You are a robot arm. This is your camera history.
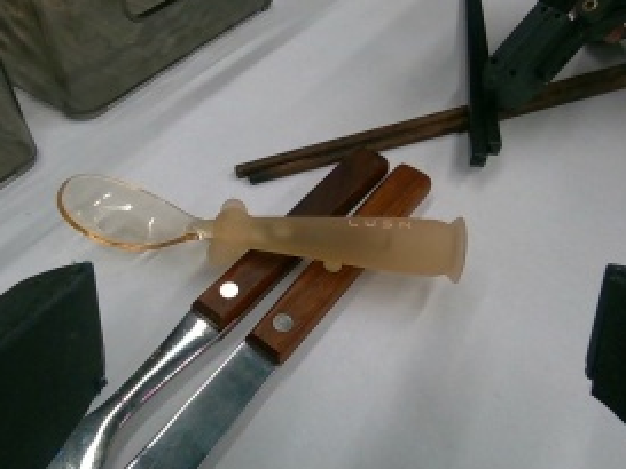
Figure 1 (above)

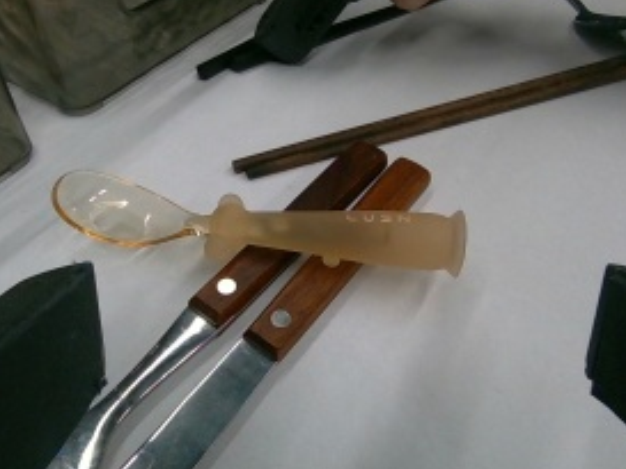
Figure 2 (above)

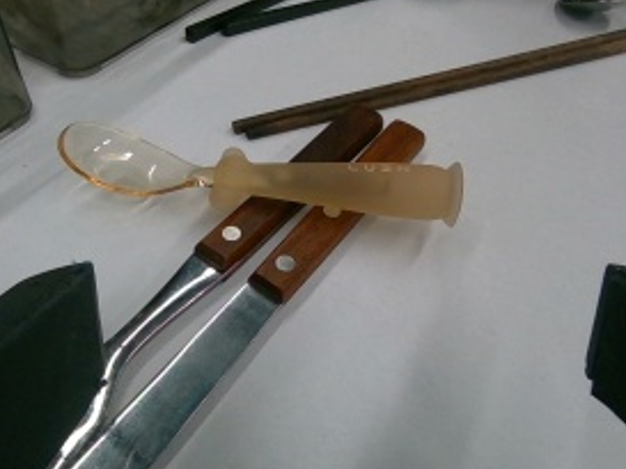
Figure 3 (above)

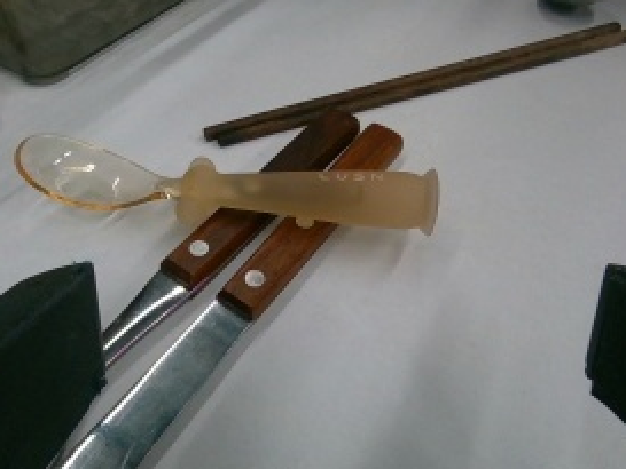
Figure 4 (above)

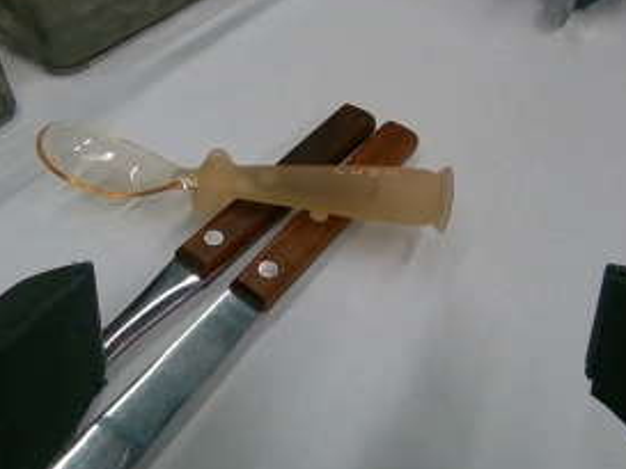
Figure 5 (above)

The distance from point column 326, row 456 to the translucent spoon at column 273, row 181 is 80 millimetres.
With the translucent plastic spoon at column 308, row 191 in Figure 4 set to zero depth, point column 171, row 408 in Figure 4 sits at -27 millimetres.
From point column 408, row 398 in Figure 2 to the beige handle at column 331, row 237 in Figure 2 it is 53 millimetres.
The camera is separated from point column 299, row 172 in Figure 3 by 159 millimetres.
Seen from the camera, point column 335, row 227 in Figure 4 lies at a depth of 166 millimetres.
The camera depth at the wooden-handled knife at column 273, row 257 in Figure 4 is 150 millimetres.
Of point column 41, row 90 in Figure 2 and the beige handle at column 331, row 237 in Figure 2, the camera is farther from point column 41, row 90 in Figure 2.
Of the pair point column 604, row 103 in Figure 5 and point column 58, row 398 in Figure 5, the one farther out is point column 604, row 103 in Figure 5.
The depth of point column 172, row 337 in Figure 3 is 139 millimetres.
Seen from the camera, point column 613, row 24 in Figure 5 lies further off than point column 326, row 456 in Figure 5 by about 178 millimetres.
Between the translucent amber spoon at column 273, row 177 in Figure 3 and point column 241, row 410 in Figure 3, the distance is 72 millimetres.
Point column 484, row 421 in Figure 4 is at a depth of 133 millimetres.
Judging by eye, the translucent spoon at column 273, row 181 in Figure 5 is 154 millimetres from the camera.
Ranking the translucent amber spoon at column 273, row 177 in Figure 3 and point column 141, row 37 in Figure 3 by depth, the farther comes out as point column 141, row 37 in Figure 3.
